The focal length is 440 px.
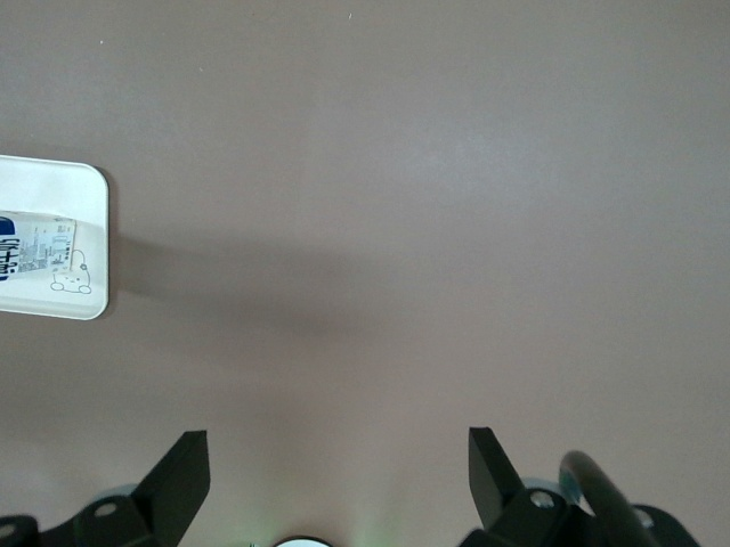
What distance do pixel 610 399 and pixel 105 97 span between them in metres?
0.810

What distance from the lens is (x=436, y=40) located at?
55.1cm

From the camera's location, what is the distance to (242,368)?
64.1 cm

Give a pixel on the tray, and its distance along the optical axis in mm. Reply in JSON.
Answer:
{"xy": [96, 228], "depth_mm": 612}

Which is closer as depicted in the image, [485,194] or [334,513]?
[485,194]

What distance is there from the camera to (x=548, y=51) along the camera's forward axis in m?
0.547

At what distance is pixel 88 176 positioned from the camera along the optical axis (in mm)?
599

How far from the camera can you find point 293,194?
0.594 meters

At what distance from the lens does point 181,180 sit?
1.964 feet

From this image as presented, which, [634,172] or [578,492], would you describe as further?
[634,172]

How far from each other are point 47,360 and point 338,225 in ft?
1.597

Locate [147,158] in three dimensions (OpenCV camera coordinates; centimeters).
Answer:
(-29.9, -15.8, 59.6)

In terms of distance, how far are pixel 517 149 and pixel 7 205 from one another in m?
0.704

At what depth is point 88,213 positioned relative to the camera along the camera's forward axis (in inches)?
23.95

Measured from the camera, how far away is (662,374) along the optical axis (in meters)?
0.611

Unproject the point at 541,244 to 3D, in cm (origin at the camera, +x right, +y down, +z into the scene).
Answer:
(23.2, -4.1, 58.8)

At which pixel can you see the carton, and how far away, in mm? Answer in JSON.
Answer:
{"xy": [29, 250], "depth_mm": 537}

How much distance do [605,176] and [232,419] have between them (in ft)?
2.043

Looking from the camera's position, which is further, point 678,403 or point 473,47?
point 678,403
